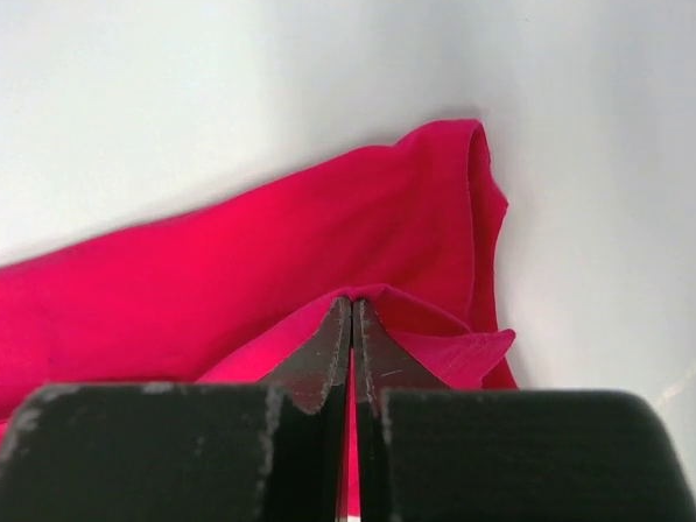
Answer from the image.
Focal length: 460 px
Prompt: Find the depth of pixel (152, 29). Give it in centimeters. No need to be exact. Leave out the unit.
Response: 30

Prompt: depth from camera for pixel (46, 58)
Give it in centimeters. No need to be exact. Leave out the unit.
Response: 34

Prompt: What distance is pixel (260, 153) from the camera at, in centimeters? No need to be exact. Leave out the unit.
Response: 28

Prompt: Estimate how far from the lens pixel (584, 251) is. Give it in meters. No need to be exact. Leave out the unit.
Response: 0.23

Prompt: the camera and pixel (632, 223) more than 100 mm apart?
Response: yep

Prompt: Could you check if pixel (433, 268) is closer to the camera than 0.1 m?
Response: nope

